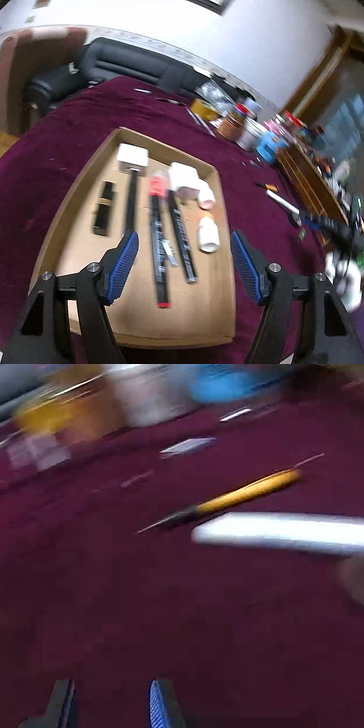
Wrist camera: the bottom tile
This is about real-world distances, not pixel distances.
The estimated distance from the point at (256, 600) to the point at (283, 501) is 9.5 cm.
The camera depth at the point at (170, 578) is 24.3 cm.
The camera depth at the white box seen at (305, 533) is 23.8 cm.
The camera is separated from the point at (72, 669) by 20.6 cm.
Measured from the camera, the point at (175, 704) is 9.7 cm away.
